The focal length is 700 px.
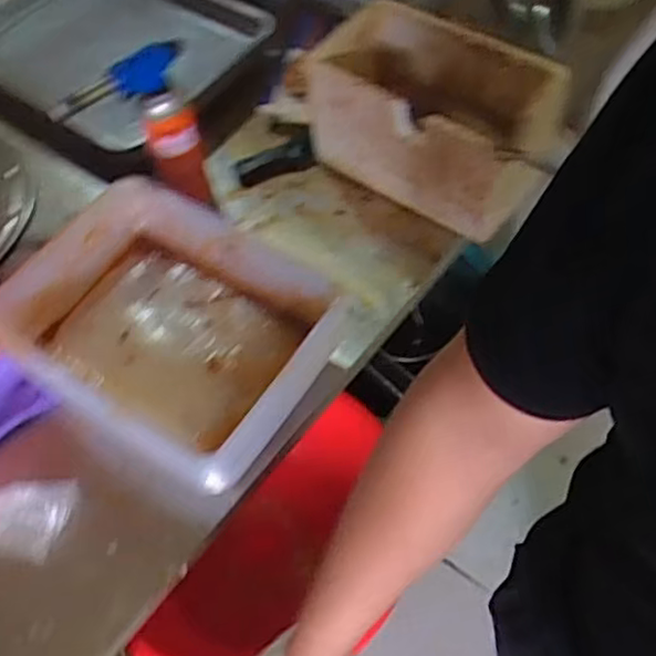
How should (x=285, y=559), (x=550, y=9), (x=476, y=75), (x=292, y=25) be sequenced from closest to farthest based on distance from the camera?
(x=476, y=75), (x=550, y=9), (x=292, y=25), (x=285, y=559)

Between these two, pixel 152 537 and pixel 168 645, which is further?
pixel 168 645

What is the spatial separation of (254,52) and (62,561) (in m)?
0.773

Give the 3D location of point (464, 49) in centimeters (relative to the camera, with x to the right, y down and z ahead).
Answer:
(17.2, -35.2, 88.4)

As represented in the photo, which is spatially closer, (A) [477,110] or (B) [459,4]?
(A) [477,110]

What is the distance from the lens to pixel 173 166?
3.489 ft

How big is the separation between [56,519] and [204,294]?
0.956 feet

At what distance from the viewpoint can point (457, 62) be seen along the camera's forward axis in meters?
0.893

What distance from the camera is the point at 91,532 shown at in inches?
29.44

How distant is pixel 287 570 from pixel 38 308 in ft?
2.536

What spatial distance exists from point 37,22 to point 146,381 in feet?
2.517

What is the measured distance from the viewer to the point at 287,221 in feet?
3.165

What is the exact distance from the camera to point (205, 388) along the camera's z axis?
0.807 meters

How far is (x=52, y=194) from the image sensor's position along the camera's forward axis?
1.056 meters

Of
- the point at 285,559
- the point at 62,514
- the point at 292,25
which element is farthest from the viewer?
the point at 285,559

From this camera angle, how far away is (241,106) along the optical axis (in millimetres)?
1095

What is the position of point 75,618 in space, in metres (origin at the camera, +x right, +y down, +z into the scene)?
(-0.252, 0.291, 0.712)

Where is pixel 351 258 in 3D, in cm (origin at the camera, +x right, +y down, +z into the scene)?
(3.1, -9.2, 93.0)

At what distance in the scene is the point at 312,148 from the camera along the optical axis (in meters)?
1.040

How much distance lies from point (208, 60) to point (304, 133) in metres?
0.242

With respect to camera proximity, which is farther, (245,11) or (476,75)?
(245,11)

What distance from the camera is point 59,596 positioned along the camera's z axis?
71.9 cm

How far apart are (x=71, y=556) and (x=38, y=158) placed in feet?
2.030
